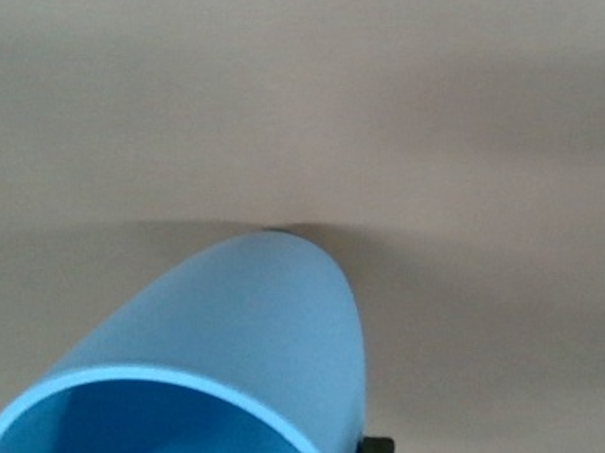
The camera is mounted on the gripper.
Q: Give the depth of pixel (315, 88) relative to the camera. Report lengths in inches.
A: 8.6 in.
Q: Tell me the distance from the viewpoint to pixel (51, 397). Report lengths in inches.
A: Maybe 6.7 in.
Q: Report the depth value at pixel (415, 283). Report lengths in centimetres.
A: Close to 23.8 cm.
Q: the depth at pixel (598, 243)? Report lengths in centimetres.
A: About 22.3 cm.
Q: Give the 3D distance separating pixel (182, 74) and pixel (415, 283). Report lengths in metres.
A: That's roughly 0.105 m.
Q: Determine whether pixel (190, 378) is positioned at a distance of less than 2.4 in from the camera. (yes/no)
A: No.
